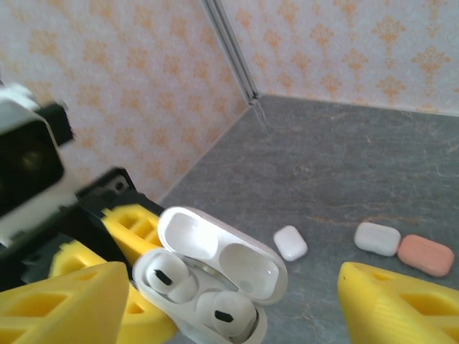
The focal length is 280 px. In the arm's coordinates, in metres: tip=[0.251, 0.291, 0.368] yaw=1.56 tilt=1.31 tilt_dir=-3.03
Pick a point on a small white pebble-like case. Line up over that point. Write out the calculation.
Small white pebble-like case: pixel (290, 243)
Spot straight below the gripper: (258, 301)
Offset right in the image ~ -0.041 m (measured parallel to the ground, though from here the point appears right of the landing spot)
Offset up in the image ~ 0.218 m
Image right, in the arm's axes = (cos(yaw), sin(yaw)) = (cos(1.56), sin(1.56)) = (0.011, 1.000)
Image up, in the arm's axes = (-sin(yaw), cos(yaw)) = (-1.000, 0.011)
Move = offset right * image right + offset up * image up = -0.041 * (0.011, 1.000) + 0.218 * (-1.000, 0.011) = (-0.218, -0.039) m
Goal = tip + move = (0.251, 0.291) + (-0.218, -0.039) = (0.033, 0.252) m
Length of the move = sqrt((-0.218)**2 + (-0.039)**2) = 0.221 m
Lined up already (within 0.02 m)? 0.221 >= 0.02, so no
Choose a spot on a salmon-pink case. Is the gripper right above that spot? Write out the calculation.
Salmon-pink case: pixel (427, 255)
Spot straight below the gripper: (258, 301)
Offset right in the image ~ 0.135 m
Offset up in the image ~ 0.152 m
Image right, in the arm's axes = (cos(yaw), sin(yaw)) = (cos(1.56), sin(1.56)) = (0.011, 1.000)
Image up, in the arm's axes = (-sin(yaw), cos(yaw)) = (-1.000, 0.011)
Move = offset right * image right + offset up * image up = 0.135 * (0.011, 1.000) + 0.152 * (-1.000, 0.011) = (-0.151, 0.137) m
Goal = tip + move = (0.251, 0.291) + (-0.151, 0.137) = (0.100, 0.428) m
Length of the move = sqrt((-0.151)**2 + 0.137**2) = 0.204 m
Lined up (within 0.02 m)? 0.204 >= 0.02, so no
